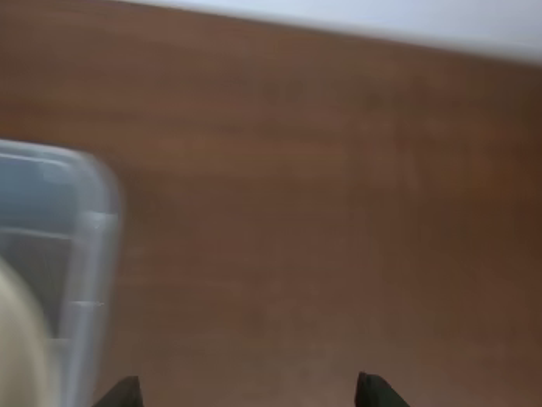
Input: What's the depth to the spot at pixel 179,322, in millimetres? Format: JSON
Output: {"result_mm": 359}
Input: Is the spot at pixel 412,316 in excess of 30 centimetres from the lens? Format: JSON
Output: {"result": true}
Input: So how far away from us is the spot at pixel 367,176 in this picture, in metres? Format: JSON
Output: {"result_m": 0.427}
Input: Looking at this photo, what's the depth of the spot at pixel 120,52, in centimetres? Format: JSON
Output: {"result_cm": 40.5}
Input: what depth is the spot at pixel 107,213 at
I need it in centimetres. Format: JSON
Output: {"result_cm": 36.7}
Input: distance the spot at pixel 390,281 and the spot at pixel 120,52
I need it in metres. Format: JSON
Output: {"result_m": 0.286}
